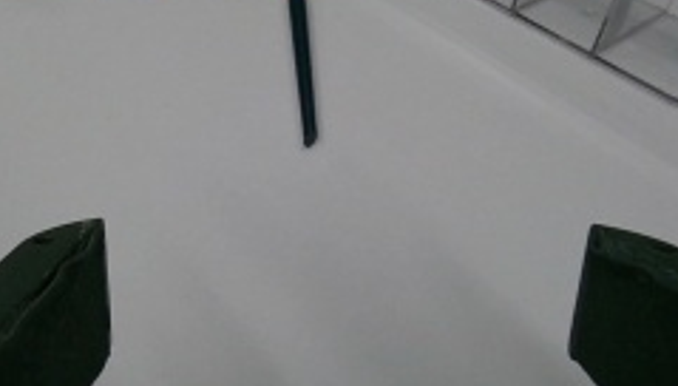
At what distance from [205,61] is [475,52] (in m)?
0.111

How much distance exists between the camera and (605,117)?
237 mm

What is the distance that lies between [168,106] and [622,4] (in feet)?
0.592

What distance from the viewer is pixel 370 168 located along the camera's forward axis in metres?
0.214

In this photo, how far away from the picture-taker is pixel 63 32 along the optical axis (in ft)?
0.859

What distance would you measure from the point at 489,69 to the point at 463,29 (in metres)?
0.029

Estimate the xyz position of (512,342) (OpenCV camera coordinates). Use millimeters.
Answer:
(47, 41, 172)

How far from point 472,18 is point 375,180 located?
109 millimetres

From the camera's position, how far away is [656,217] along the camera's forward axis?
206mm

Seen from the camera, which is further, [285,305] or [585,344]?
[285,305]

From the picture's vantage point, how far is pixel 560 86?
9.81 inches

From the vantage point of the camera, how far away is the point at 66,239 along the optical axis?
8.4cm

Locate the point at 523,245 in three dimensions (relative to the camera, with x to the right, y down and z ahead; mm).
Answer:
(56, 16, 195)

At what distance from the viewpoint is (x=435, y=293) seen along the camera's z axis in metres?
0.181

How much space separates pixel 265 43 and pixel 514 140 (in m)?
0.109

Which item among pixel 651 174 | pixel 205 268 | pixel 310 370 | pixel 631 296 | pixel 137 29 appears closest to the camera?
pixel 631 296

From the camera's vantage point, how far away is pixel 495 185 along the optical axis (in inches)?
8.33

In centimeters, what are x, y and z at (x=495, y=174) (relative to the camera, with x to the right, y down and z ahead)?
(5.2, -0.6, 21.5)

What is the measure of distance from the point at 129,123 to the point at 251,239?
7.3cm

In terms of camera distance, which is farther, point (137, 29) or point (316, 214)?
point (137, 29)

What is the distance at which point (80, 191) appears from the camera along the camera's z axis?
7.90 inches

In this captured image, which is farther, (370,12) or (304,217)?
(370,12)

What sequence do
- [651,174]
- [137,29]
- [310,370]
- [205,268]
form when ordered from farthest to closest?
[137,29]
[651,174]
[205,268]
[310,370]
